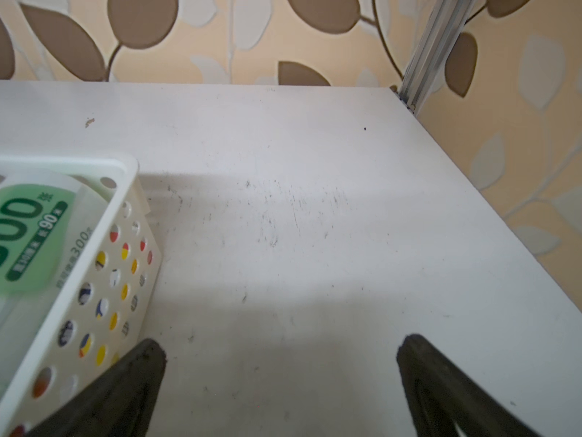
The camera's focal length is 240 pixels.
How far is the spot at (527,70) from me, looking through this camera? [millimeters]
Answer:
Approx. 295 mm.
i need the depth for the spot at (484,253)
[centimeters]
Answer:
Approx. 23.2 cm.
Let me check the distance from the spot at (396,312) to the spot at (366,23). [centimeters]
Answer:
Approx. 40.8 cm.
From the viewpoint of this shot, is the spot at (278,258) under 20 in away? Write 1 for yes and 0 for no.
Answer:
1
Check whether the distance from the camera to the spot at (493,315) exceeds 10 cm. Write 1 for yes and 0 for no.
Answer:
1
